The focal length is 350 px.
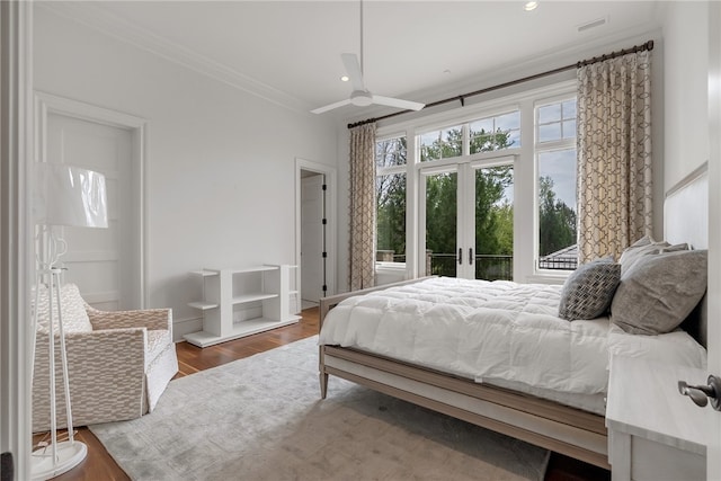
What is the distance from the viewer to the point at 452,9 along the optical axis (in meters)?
3.08

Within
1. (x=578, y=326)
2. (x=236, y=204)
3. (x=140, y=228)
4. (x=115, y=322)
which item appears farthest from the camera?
(x=236, y=204)

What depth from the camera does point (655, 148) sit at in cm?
329

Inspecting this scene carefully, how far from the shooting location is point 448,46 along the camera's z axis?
3684 millimetres

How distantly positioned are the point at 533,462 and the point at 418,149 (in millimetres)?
4176

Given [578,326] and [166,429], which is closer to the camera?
[578,326]

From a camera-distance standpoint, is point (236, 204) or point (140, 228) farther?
point (236, 204)

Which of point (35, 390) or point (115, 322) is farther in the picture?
point (115, 322)

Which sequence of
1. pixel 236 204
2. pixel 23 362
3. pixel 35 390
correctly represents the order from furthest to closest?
pixel 236 204 > pixel 35 390 > pixel 23 362

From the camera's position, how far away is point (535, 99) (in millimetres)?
4062

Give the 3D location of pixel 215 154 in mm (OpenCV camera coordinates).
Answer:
(-1734, -1026, 4180)

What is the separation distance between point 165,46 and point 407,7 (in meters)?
2.49

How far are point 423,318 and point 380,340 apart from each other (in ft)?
1.00

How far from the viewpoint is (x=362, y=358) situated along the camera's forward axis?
223 centimetres

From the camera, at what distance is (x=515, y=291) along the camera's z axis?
8.84 feet

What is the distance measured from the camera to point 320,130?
5.54m

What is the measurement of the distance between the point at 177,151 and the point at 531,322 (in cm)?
379

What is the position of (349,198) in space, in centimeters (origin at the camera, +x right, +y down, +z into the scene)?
(-17, -67, 561)

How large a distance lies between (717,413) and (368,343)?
1.67m

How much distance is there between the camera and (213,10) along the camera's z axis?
3.07 metres

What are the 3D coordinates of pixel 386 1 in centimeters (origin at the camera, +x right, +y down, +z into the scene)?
(23, -203, 297)

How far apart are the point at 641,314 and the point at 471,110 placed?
359cm

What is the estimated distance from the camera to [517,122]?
427cm
